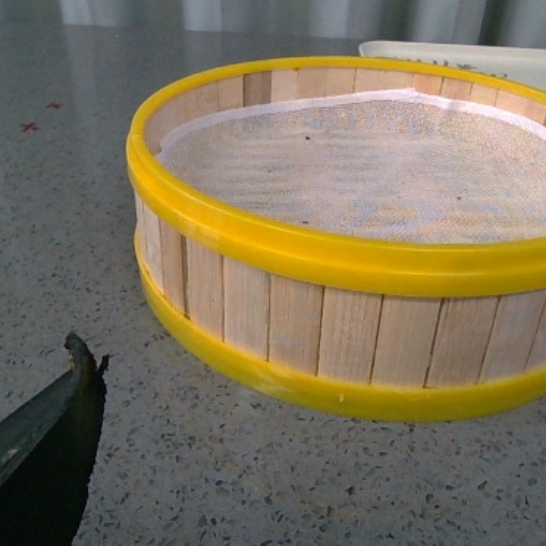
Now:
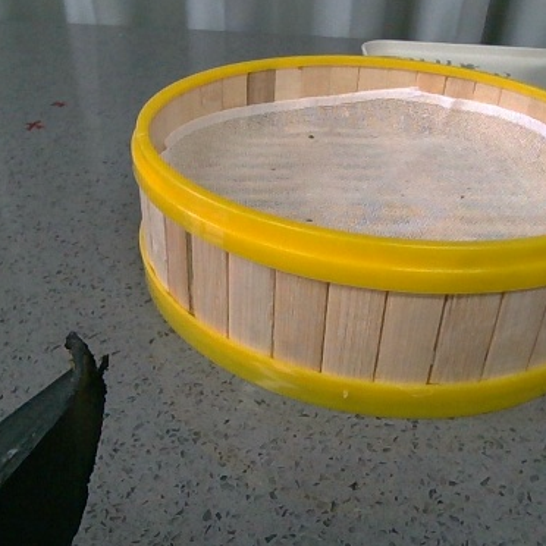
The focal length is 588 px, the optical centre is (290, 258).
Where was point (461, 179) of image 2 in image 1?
[458, 181]
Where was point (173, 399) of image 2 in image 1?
[168, 404]
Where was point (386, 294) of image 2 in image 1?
[382, 297]
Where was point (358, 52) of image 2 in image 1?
[355, 52]
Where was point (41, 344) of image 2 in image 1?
[36, 347]
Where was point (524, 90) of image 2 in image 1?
[521, 91]
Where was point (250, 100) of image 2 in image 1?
[246, 101]
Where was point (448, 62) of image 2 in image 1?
[445, 63]
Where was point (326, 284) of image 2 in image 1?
[321, 287]
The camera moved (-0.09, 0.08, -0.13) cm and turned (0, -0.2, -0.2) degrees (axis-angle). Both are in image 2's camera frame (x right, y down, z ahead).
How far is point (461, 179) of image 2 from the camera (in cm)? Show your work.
In image 1: (458, 181)
Lens distortion: small
With the camera's turn undone = (458, 181) rotated by (0, 0.2, 0.2) degrees = (460, 182)
Disparity in y = 182 − 179 = 3 px, too small to triangulate
Depth by eye ≈ 29.9 cm
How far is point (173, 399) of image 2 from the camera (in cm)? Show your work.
In image 1: (168, 404)
Lens distortion: small
With the camera's turn undone = (168, 404) rotated by (0, 0.2, 0.2) degrees = (170, 403)
Disparity in y = 403 − 399 = 4 px, too small to triangulate
Depth by eye ≈ 20.2 cm
